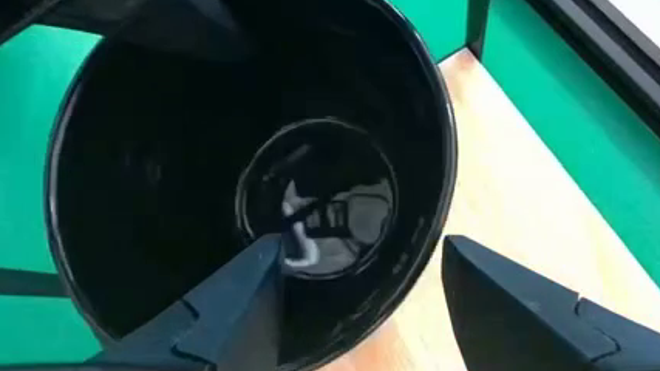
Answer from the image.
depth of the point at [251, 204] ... 7.7 inches
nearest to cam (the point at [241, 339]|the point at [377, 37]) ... the point at [241, 339]
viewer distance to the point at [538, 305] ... 2.8 inches
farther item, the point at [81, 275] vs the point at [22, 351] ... the point at [22, 351]
